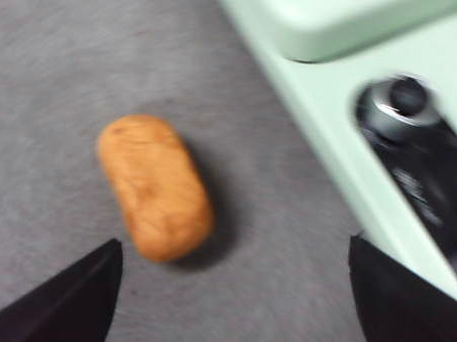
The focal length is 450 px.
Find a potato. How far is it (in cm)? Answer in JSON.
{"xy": [147, 162], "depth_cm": 25.3}
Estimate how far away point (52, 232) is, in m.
0.28
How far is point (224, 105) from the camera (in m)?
0.33
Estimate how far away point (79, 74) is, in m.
0.34
